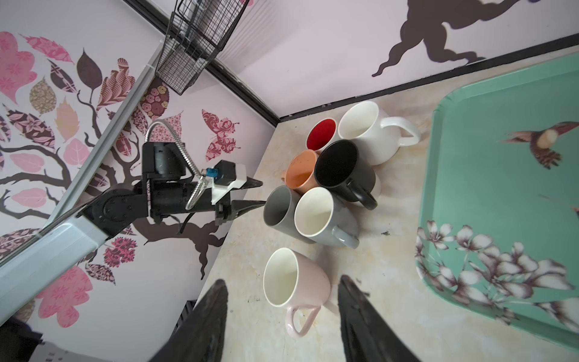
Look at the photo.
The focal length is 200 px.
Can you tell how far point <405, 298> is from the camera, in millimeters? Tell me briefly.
276 mm, roughly.

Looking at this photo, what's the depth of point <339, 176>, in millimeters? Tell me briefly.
About 393 mm.

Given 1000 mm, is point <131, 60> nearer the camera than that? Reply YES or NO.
YES

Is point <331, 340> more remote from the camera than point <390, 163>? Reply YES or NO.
NO

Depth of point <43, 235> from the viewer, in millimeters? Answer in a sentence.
It's roughly 307 mm from the lens.

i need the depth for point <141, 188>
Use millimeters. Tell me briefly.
Close to 358 mm.

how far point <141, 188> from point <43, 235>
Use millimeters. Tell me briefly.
Somewhere around 141 mm.

